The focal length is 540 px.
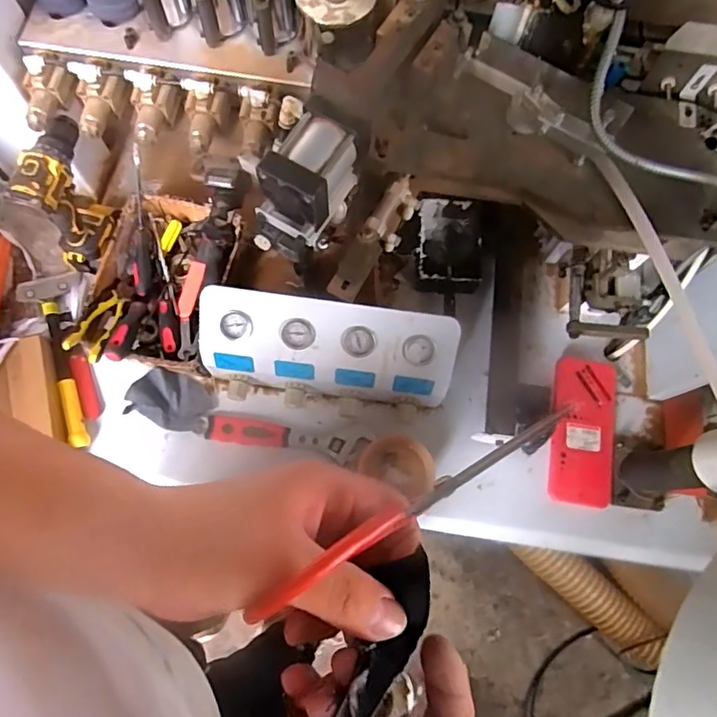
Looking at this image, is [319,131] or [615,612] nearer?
[319,131]

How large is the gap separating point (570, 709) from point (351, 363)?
104.5cm

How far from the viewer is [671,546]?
2.690ft

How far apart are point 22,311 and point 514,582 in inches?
47.03

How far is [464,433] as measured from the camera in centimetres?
84.8

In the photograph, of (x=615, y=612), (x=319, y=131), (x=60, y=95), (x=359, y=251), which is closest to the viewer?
(x=319, y=131)

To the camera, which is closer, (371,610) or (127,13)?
(371,610)

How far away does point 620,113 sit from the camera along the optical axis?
0.616m

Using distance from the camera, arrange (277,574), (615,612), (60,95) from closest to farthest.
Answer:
(277,574) → (60,95) → (615,612)

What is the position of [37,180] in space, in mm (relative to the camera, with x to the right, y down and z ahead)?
(-428, -238, 716)

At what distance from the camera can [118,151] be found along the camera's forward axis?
989 millimetres

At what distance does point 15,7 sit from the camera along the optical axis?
69.1cm

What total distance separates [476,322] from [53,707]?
77.8 centimetres

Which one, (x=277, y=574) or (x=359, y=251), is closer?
(x=277, y=574)

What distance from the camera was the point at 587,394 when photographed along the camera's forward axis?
0.876m

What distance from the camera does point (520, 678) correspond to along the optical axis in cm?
125.1

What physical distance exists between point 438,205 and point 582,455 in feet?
1.573

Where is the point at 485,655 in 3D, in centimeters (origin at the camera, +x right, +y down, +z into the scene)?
(29.8, 69.8, 126.3)

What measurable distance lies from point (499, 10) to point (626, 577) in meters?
1.154

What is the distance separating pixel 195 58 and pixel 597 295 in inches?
25.06

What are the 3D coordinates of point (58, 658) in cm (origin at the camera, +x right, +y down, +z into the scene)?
(-15.2, 15.2, 27.2)

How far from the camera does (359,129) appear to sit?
0.585 metres

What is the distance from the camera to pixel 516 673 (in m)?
1.253
